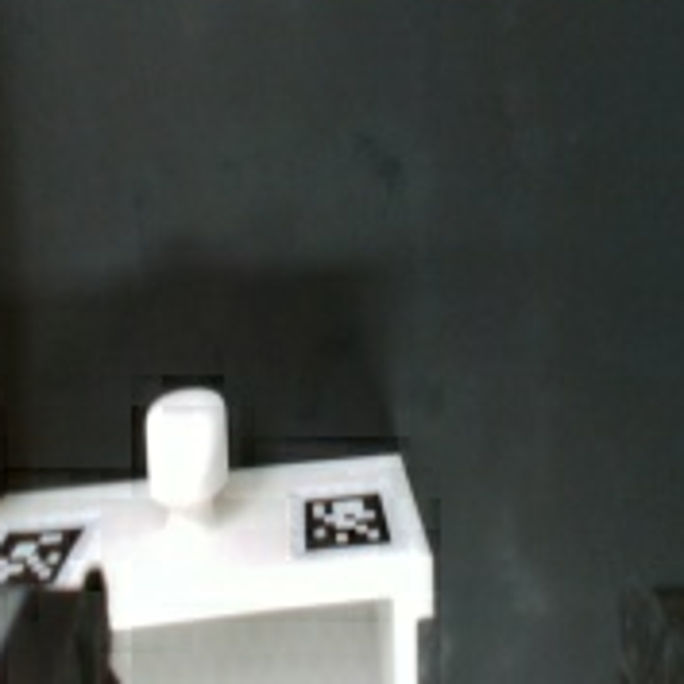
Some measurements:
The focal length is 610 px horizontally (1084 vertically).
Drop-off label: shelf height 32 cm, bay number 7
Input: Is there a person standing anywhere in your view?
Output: No, there is no person in view.
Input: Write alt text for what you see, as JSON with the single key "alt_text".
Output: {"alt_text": "A white rounded object on a narrow base stands on a white table with black-and-white square markers, against a dark background."}
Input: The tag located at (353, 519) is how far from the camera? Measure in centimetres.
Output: 15 cm
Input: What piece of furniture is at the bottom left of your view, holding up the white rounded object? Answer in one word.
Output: Table
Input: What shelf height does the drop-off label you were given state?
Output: The label gives a shelf height of 32 cm.
